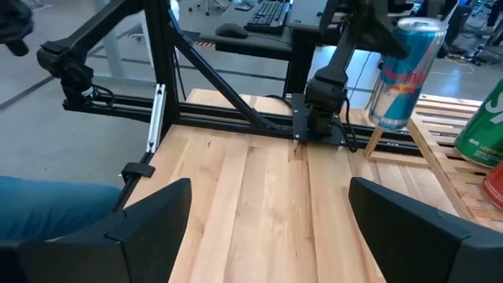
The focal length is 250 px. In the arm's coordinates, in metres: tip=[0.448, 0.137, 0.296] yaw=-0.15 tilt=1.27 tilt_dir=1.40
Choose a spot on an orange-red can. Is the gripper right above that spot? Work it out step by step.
Orange-red can: pixel (493, 180)
Spot straight below the gripper: below the image
Error right in the image ≈ 0.278 m
Error up in the image ≈ 0.128 m
Image right, in the arm's axes = (cos(yaw), sin(yaw)) = (cos(-0.15), sin(-0.15)) = (0.989, -0.149)
Image up, in the arm's axes = (-sin(yaw), cos(yaw)) = (0.149, 0.989)
Move = error right * image right + error up * image up = 0.278 * (0.989, -0.149) + 0.128 * (0.149, 0.989) = (0.294, 0.085) m
Target = tip + move = (0.448, 0.137) + (0.294, 0.085) = (0.742, 0.222) m
Length of the move = sqrt(0.294^2 + 0.085^2) = 0.306 m
Lined up (within 0.02 m)? 0.306 >= 0.02, so no
